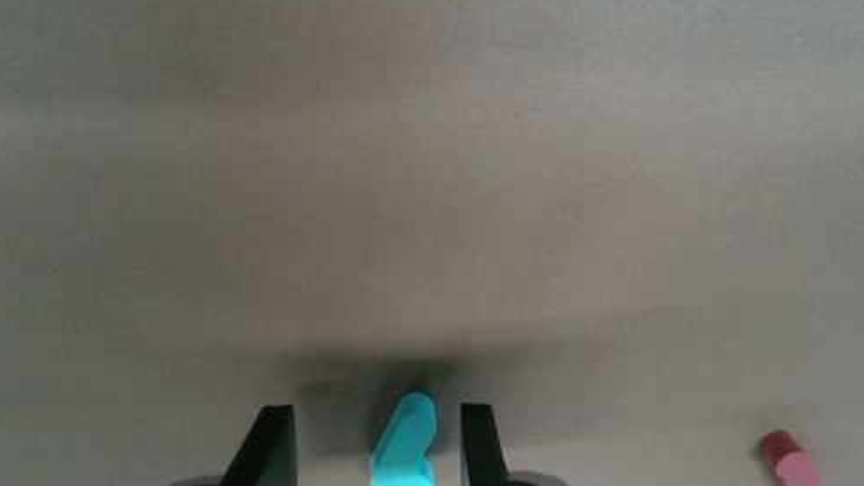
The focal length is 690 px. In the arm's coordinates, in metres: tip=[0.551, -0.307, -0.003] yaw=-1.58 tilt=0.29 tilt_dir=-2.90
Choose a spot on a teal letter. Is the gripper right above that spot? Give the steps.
Teal letter: at (405, 449)
Going straight down, the gripper lands at: (377, 445)
Error right in the image: about 0.006 m
Error up in the image: about 0.003 m
Image right, in the arm's axes = (cos(yaw), sin(yaw)) = (cos(-1.58), sin(-1.58)) = (-0.009, -1.000)
Image up, in the arm's axes = (-sin(yaw), cos(yaw)) = (1.000, -0.009)
Move = error right * image right + error up * image up = 0.006 * (-0.009, -1.000) + 0.003 * (1.000, -0.009) = (0.003, -0.006) m
New position = tip + move = (0.551, -0.307) + (0.003, -0.006) = (0.554, -0.313) m
Length of the move = sqrt(0.003^2 + (-0.006)^2) = 0.007 m
Lined up (within 0.02 m)? 0.007 < 0.02, so yes
